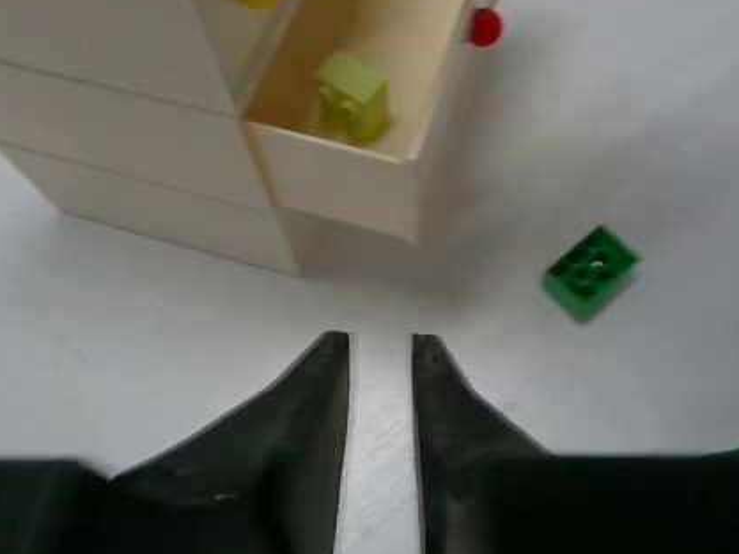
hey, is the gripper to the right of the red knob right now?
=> no
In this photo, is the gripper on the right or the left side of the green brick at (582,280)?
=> left
